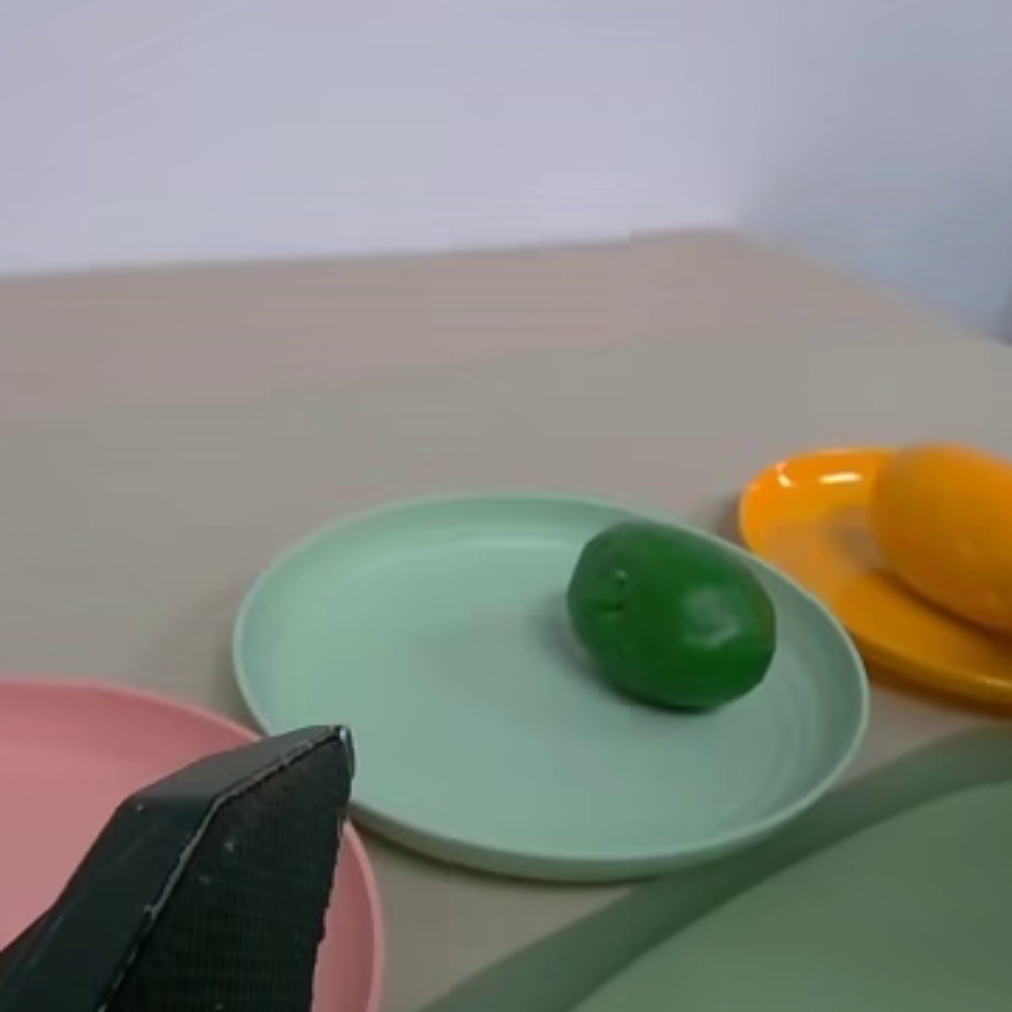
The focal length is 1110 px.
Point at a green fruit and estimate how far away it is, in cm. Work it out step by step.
Pixel: (670, 617)
Edges: (568, 584), (771, 652)
Apparent size = √((771 − 568)² + (652 − 584)²) = 214 px
True size ≈ 6.5 cm
Distance from the camera = focal length × true size / apparent size = 1110 × 6.5 / 214 = 33.7 cm
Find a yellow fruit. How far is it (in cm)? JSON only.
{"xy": [982, 535], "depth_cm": 38.4}
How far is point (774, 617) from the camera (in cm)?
37.4
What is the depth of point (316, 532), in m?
0.379
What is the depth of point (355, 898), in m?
0.240
